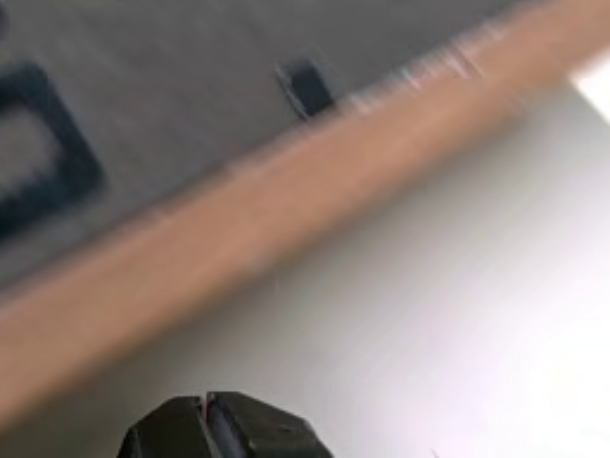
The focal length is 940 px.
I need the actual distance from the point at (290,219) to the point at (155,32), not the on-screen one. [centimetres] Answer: 2.7cm.
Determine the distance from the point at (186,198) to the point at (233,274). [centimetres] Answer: 1.0cm.
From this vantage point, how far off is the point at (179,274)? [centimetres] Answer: 9.9cm.
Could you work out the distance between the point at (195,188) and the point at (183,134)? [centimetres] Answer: 0.7cm.
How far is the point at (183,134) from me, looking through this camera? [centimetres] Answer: 10.6cm.
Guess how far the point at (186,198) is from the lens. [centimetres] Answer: 10.3cm.
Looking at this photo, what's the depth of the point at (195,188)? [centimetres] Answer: 10.4cm.
